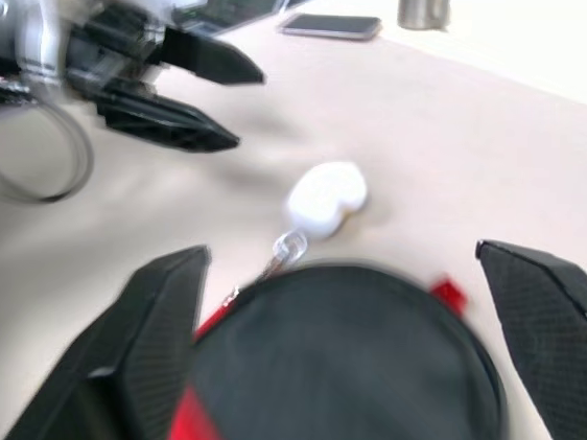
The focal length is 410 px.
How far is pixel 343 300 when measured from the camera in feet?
0.85

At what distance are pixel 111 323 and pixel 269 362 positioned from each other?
0.609 ft

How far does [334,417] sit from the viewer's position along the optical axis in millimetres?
214

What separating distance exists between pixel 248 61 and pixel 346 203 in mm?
129

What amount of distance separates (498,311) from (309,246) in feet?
0.72

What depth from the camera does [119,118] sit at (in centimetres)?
25.1

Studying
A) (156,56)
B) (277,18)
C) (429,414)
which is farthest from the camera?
(277,18)

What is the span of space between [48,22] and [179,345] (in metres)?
0.23

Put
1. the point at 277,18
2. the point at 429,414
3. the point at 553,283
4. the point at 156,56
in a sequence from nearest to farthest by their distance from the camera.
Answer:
the point at 553,283 → the point at 429,414 → the point at 156,56 → the point at 277,18

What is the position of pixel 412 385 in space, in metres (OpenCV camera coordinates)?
(0.065, 0.090, 0.223)

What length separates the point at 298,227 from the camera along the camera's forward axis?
31.9 centimetres

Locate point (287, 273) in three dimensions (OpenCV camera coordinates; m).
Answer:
(-0.004, 0.036, 0.275)

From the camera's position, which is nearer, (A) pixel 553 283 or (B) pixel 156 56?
(A) pixel 553 283

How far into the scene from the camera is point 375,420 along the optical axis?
211mm

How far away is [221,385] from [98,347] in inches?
7.33

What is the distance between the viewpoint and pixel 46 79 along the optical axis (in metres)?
0.24

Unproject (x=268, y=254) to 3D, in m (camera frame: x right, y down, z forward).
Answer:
(-0.018, 0.026, 0.311)

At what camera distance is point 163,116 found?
0.25 m

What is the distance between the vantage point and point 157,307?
2.80 inches

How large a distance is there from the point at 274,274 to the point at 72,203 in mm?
231

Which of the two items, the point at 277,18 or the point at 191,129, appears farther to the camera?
the point at 277,18

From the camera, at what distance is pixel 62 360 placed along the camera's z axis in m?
0.06

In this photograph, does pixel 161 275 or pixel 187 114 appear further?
pixel 187 114
